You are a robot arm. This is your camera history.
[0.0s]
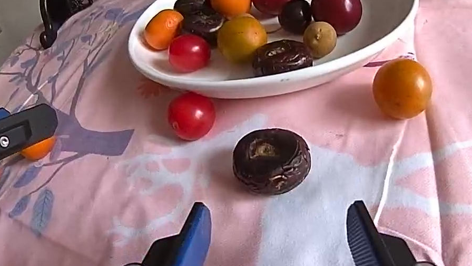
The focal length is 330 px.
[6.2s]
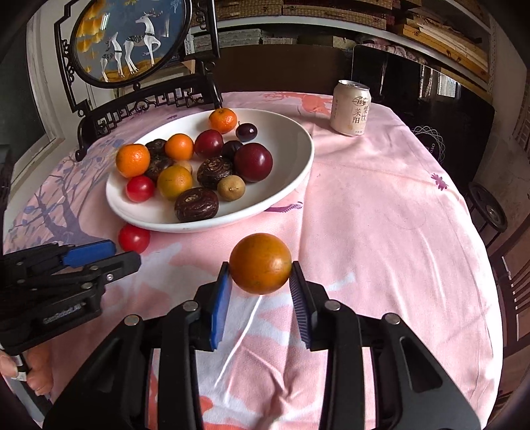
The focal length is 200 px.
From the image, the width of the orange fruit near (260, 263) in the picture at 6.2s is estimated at 3.5 cm.
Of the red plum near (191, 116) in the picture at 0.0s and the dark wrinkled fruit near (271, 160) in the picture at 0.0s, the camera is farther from the red plum.
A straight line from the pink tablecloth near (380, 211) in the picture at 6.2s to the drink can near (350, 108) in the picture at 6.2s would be 18.5 cm long.
